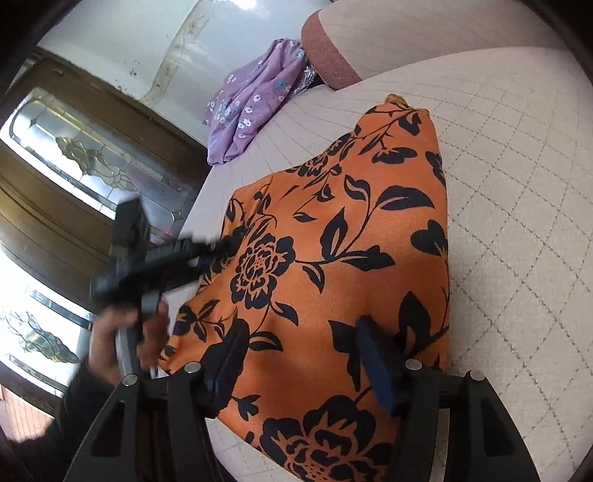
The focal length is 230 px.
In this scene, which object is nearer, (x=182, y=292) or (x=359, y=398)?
(x=359, y=398)

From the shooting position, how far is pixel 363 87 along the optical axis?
336 millimetres

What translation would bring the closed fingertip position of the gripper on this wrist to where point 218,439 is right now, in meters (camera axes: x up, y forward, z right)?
(-0.151, 0.040, -0.087)

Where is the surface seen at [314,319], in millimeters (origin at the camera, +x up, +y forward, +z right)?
(-31, 113, 7)

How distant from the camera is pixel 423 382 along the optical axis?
60 millimetres

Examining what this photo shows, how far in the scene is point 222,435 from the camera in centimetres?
16.9

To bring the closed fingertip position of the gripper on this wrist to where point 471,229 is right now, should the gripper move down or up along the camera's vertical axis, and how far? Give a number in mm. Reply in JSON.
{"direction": "up", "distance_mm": 56}

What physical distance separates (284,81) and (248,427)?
63.5 cm

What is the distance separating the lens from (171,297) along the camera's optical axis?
1.409 feet

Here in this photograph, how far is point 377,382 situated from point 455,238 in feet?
0.357

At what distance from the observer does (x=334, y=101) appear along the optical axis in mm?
371

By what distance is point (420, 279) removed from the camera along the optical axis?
96 mm

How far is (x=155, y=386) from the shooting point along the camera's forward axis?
0.209ft

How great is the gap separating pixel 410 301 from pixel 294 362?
6.6 cm

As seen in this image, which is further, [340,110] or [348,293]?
[340,110]

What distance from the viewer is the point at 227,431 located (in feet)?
0.554

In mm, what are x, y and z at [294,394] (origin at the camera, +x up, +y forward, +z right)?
(-72, 105, -4)

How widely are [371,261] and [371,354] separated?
0.045 metres

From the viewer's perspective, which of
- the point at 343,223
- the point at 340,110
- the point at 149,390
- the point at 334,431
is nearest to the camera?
the point at 149,390

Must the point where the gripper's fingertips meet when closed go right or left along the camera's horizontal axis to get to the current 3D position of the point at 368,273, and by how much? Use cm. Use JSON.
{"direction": "right", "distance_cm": 3.1}

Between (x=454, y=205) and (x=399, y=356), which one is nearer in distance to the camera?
(x=399, y=356)

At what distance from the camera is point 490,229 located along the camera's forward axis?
110mm

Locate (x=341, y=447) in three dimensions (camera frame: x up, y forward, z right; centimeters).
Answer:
(-9.7, 8.5, 2.0)

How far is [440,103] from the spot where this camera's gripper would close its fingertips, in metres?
0.297

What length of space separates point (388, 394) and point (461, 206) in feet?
0.453

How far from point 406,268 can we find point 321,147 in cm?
27.2

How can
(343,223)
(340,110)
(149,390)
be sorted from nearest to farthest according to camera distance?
(149,390) < (343,223) < (340,110)
